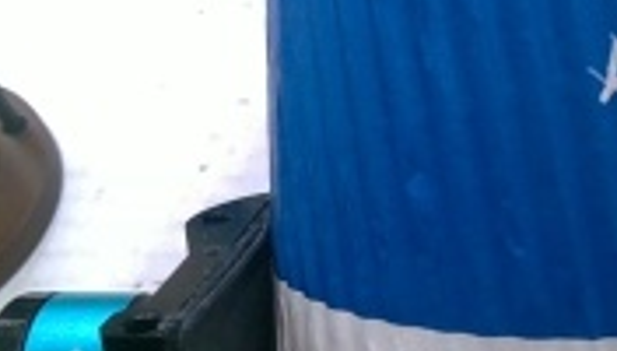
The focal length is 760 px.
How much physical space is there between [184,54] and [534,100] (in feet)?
0.862

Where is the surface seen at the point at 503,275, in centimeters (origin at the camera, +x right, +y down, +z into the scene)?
(1.7, 0.9, 6.6)

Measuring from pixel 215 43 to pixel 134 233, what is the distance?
8.9cm

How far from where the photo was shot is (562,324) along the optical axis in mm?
65

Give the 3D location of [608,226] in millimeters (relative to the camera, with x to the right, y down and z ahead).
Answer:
(26, 4, 64)

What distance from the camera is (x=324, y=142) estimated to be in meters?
0.075

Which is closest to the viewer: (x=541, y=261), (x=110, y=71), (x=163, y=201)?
(x=541, y=261)

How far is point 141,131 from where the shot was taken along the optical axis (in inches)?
11.58

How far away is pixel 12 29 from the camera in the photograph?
0.342m

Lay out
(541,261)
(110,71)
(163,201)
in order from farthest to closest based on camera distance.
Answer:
(110,71), (163,201), (541,261)

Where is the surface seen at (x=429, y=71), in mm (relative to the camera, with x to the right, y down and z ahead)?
(11, -9, 68)

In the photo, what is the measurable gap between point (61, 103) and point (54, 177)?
40 millimetres

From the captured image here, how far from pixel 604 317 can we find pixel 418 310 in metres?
0.017

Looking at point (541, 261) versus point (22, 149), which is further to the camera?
point (22, 149)

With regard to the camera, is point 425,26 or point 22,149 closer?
point 425,26

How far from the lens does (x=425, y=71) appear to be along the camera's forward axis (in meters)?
0.068

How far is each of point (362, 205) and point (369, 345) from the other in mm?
14

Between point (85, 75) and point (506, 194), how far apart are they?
275mm

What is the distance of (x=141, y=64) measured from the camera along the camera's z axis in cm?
31.6

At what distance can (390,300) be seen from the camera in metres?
0.072

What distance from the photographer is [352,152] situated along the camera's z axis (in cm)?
7.2

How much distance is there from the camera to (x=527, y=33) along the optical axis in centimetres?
6.4
